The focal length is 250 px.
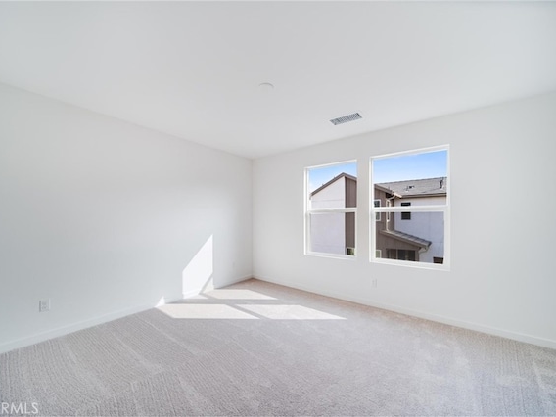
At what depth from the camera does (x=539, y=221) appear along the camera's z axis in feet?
8.71

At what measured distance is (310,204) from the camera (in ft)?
15.2

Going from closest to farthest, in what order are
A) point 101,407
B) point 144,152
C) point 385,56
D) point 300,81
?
point 101,407, point 385,56, point 300,81, point 144,152

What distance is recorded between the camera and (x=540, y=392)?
6.35 ft

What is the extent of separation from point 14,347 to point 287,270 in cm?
364

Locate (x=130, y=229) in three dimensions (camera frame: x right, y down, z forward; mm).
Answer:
(-1992, 283, 3272)

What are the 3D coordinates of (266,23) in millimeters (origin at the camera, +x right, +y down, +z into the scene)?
(-79, -1225, 1643)

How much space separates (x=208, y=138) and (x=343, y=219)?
2.57 metres

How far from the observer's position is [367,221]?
3.81 metres

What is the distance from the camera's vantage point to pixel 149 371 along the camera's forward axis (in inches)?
81.2

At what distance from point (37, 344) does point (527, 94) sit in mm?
5583

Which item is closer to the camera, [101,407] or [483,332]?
[101,407]

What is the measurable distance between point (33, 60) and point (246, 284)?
409cm

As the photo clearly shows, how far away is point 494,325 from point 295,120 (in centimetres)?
328

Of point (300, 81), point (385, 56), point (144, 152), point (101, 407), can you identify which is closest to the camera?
point (101, 407)

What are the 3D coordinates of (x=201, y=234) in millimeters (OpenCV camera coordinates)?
(-1334, 446, 4232)

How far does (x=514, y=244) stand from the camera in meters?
2.78

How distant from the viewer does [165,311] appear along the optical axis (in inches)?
132

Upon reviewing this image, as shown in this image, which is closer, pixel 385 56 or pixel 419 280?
pixel 385 56

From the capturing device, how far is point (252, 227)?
208 inches

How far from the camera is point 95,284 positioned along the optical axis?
2907mm

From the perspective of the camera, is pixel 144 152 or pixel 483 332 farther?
pixel 144 152

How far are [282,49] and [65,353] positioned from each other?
130 inches
